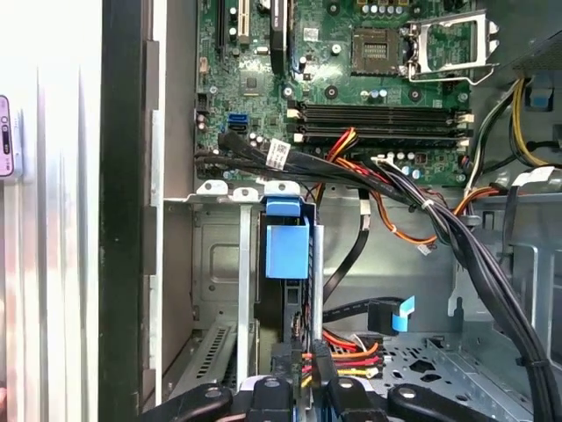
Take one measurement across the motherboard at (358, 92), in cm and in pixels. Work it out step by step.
Physical size ≈ 24.2 cm
Opposite edges: (198, 91), (469, 93)
Size in pixels = sqrt((469 - 198)^2 + (93 - 91)^2) = 271 px
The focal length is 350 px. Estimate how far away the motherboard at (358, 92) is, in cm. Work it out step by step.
Distance = focal length * physical size / size in pixels = 350 * 24.2 / 271 = 31.3 cm
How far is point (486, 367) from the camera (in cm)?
27.9
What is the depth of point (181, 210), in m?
0.282
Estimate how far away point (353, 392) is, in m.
0.100
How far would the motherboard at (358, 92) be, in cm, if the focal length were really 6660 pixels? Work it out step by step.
Distance = focal length * physical size / size in pixels = 6660 * 24.2 / 271 = 594.7 cm
